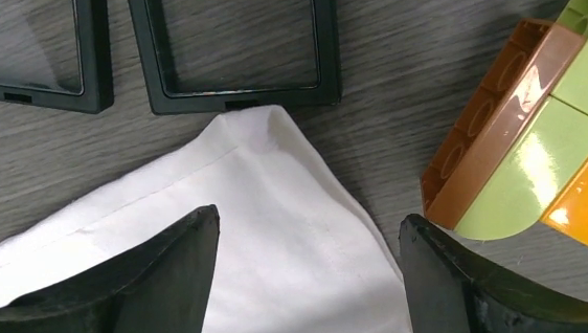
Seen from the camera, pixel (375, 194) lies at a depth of 6.7 inches.
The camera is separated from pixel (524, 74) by 4.6 inches.
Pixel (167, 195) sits 7.3 inches from the camera.
